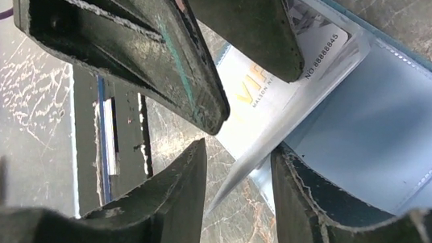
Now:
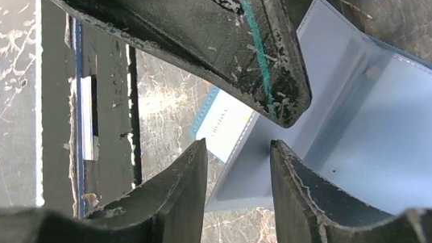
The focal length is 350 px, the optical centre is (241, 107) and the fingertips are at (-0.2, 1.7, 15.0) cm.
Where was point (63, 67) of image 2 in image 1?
[88, 94]
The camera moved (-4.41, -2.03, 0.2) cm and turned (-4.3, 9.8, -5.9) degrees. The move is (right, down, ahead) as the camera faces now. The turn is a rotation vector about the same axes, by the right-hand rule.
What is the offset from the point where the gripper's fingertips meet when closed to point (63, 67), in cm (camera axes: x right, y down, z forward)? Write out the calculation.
In image 1: (88, 94)
Lens distortion: small
Corrected for the turn = (88, 94) rotated by (4.3, -9.8, 5.9) degrees = (13, 44)
Parallax in x = 13 - 63 = -50 px
Pixels from centre = 13 - 241 = -228 px
Depth = (focal length × move right - pixels from centre × move ahead) / parallax = (350 × (-4.41) - (-228) × 0.2) / (-50) = (-1543.5 - (-45.6)) / (-50) = -1497.9 / (-50) = 30.0 cm
Right of the camera ≈ -15.4 cm
Down from the camera ≈ -3.5 cm
Offset = (right, down, depth) - fingertips = (-15.4, -3.5, 30.0) - (-0.2, 1.7, 15.0) = (-15.2, -5.2, 15.0) cm
Between the fingers? no
